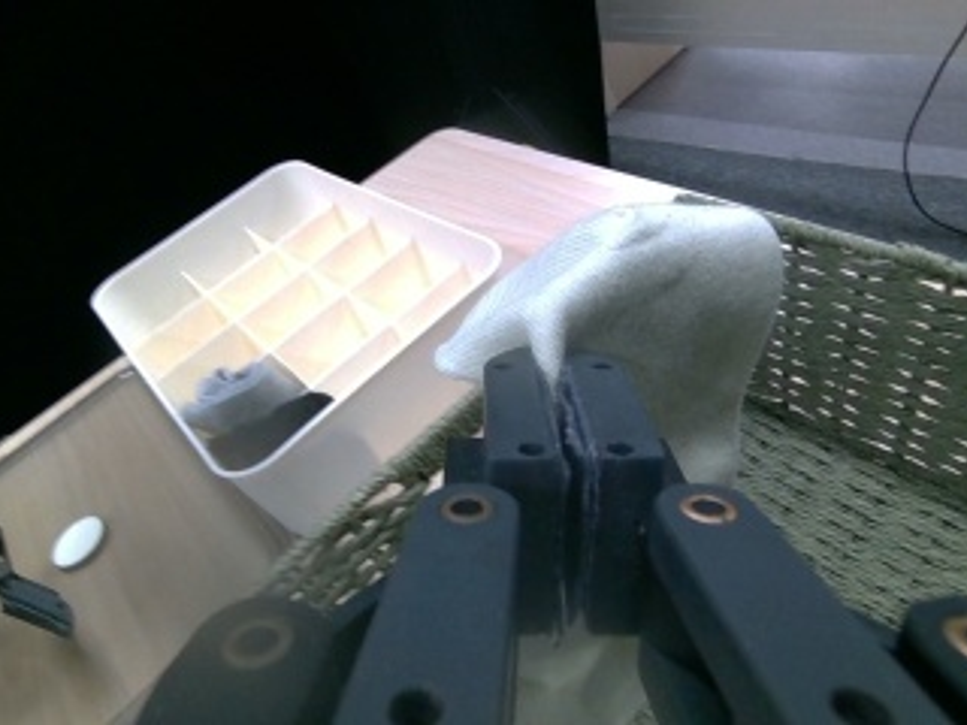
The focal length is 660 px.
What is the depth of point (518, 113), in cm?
155.2
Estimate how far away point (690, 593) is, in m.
0.06
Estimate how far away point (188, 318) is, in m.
0.50
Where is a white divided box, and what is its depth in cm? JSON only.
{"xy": [318, 279], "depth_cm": 47.7}
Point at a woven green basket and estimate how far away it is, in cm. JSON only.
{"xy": [935, 472], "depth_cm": 28.3}
